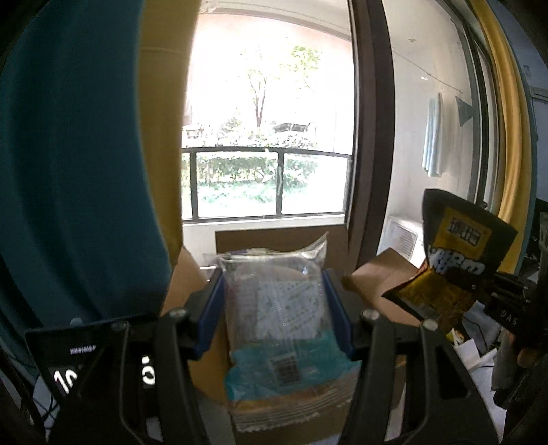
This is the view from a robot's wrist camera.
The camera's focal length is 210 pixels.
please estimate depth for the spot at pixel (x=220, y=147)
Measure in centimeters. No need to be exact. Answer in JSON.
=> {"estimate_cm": 161}
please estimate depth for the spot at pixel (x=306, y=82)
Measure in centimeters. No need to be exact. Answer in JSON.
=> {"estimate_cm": 174}
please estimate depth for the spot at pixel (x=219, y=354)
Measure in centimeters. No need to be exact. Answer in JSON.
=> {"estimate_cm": 24}
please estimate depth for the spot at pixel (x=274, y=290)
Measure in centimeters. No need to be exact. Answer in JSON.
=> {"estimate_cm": 12}
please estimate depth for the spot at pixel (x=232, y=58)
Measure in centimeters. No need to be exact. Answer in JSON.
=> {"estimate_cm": 141}
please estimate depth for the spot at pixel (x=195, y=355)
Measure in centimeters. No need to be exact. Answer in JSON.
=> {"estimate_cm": 6}
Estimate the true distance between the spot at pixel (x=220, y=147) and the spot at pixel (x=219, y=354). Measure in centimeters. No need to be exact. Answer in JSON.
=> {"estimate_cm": 162}
